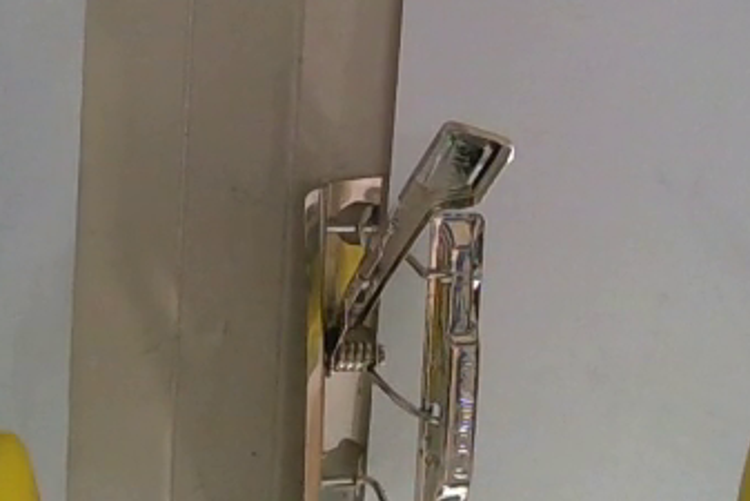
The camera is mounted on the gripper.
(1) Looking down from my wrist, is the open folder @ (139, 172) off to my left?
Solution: Yes.
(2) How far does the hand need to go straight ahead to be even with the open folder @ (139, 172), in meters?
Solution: 0.074
